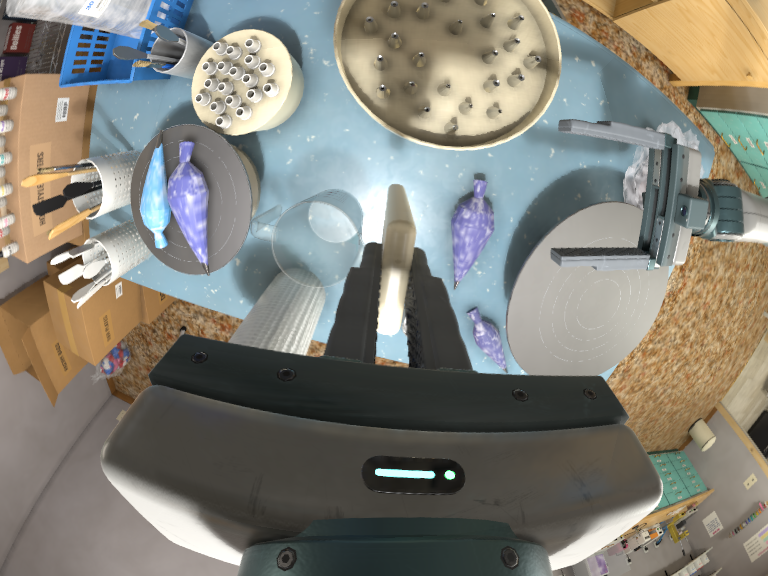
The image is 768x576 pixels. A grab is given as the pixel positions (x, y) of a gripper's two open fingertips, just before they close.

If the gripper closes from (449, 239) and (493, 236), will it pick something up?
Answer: Yes

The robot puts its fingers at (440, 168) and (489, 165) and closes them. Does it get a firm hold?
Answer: No

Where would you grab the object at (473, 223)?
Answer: [[447, 231], [496, 227]]

